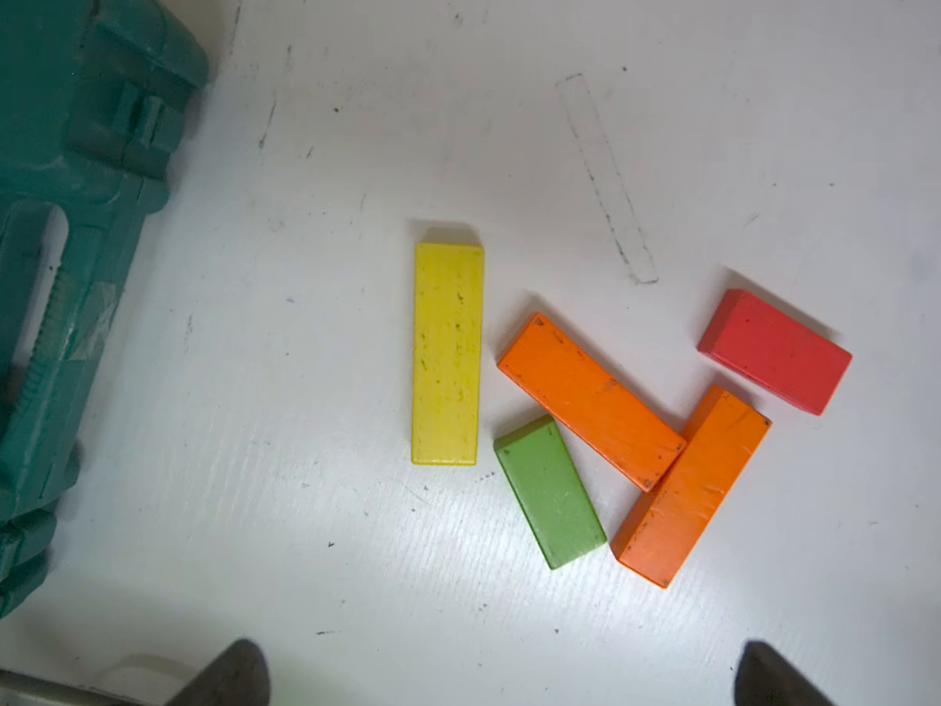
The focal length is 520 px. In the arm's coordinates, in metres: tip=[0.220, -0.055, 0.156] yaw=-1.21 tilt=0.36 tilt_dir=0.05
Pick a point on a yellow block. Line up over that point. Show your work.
Yellow block: at (451, 267)
Where the gripper would land: (468, 459)
Gap right in the image ≈ -0.006 m
Gap up in the image ≈ 0.077 m
Image right, in the arm's axes = (cos(yaw), sin(yaw)) = (cos(-1.21), sin(-1.21)) = (0.353, -0.936)
Image up, in the arm's axes = (-sin(yaw), cos(yaw)) = (0.936, 0.353)
Move = gap right × image right + gap up × image up = -0.006 × (0.353, -0.936) + 0.077 × (0.936, 0.353) = (0.070, 0.033) m
Goal = tip + move = (0.220, -0.055) + (0.070, 0.033) = (0.290, -0.022) m
Length of the move = √(0.070² + 0.033²) = 0.077 m
Lined up before the move (within 0.02 m)? 0.077 ≥ 0.02, so no
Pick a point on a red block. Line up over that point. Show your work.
Red block: at (754, 337)
Where the gripper would land: (468, 459)
Gap right in the image ≈ 0.125 m
Gap up in the image ≈ 0.049 m
Image right, in the arm's axes = (cos(yaw), sin(yaw)) = (cos(-1.21), sin(-1.21)) = (0.353, -0.936)
Image up, in the arm's axes = (-sin(yaw), cos(yaw)) = (0.936, 0.353)
Move = gap right × image right + gap up × image up = 0.125 × (0.353, -0.936) + 0.049 × (0.936, 0.353) = (0.090, -0.100) m
Goal = tip + move = (0.220, -0.055) + (0.090, -0.100) = (0.310, -0.155) m
Length of the move = √(0.090² + (-0.100)²) = 0.135 m
Lined up before the move (within 0.02 m)? 0.135 ≥ 0.02, so no
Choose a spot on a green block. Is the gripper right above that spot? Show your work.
Green block: at (533, 457)
Where the gripper would land: (468, 459)
Gap right in the image ≈ 0.029 m
Gap up in the image ≈ 0.000 m
Image right, in the arm's axes = (cos(yaw), sin(yaw)) = (cos(-1.21), sin(-1.21)) = (0.353, -0.936)
Image up, in the arm's axes = (-sin(yaw), cos(yaw)) = (0.936, 0.353)
Move = gap right × image right + gap up × image up = 0.029 × (0.353, -0.936) + 0.000 × (0.936, 0.353) = (0.010, -0.027) m
Goal = tip + move = (0.220, -0.055) + (0.010, -0.027) = (0.230, -0.082) m
Length of the move = √(0.010² + (-0.027)²) = 0.029 m
Lined up (within 0.02 m)? 0.029 ≥ 0.02, so no
